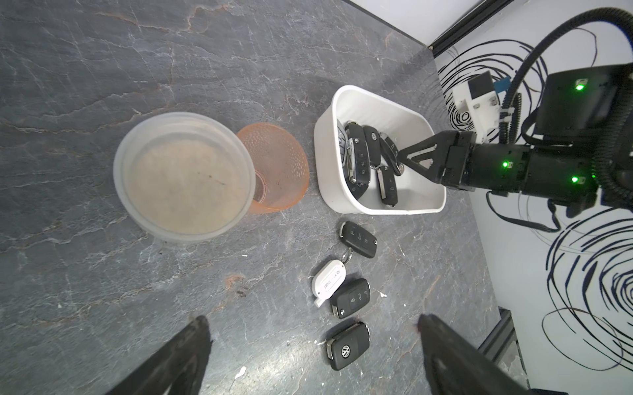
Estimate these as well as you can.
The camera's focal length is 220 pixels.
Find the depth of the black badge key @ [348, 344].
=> 27.2 centimetres
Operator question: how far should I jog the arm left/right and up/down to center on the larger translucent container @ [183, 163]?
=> 6.7 centimetres left; 5.2 centimetres up
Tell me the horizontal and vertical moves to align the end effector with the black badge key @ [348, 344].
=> 4.3 centimetres right; 18.4 centimetres down
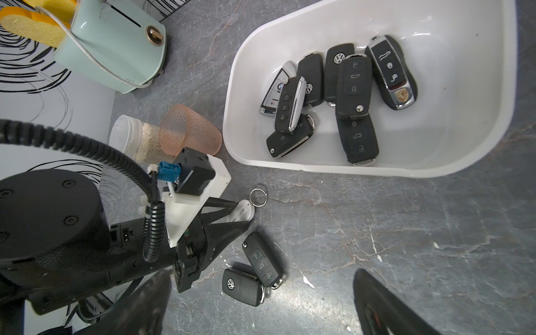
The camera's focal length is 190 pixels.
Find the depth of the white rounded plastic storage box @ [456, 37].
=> 17.0 centimetres
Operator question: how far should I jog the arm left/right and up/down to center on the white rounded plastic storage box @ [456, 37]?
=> 17.5 centimetres right; 11.0 centimetres up
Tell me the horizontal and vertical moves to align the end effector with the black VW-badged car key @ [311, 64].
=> 6.1 centimetres right; 9.0 centimetres up
